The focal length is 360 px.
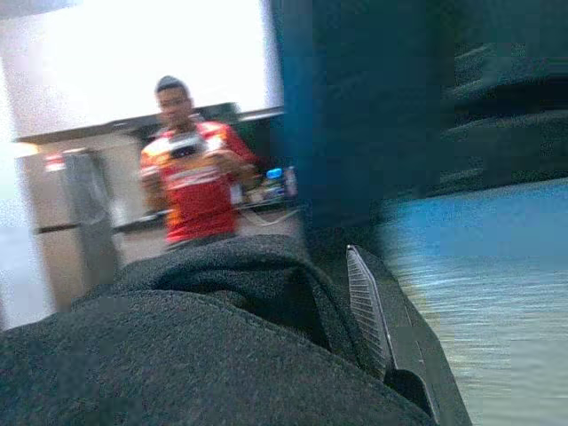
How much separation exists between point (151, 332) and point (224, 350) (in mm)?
15

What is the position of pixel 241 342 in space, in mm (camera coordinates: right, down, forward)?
(-8, 25, 66)

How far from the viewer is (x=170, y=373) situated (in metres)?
0.060

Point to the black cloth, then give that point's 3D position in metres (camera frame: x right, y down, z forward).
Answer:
(178, 354), at (-0.019, 0.026, 0.063)

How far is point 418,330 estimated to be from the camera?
76mm

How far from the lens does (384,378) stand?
7.0 centimetres

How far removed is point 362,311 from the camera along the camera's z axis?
3.51 inches

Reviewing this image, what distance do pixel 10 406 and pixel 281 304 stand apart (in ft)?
0.177

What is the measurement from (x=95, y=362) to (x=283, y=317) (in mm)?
40

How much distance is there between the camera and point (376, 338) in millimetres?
77

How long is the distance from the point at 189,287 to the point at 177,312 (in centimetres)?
1.6

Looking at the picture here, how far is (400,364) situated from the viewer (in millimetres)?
69

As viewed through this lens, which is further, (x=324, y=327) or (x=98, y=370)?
(x=324, y=327)

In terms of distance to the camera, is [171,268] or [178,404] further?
[171,268]

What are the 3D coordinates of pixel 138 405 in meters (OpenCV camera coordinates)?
(-0.023, 0.032, 0.057)

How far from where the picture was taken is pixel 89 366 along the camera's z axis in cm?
6.3

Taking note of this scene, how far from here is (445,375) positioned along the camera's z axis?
0.069 metres
